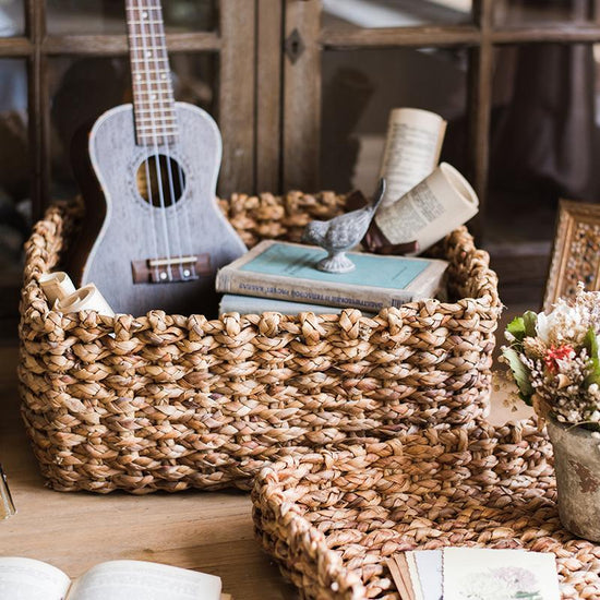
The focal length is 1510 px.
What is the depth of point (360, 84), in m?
1.74
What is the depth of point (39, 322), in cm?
131.9
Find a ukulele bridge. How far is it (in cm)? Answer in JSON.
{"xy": [170, 270], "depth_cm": 153.1}
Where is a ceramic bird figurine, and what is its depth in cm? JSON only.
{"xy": [342, 235], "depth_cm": 143.2}
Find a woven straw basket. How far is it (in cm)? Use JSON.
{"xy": [241, 370], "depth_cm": 133.0}
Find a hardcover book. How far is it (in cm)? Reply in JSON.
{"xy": [330, 288], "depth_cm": 141.1}
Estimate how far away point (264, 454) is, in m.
1.36
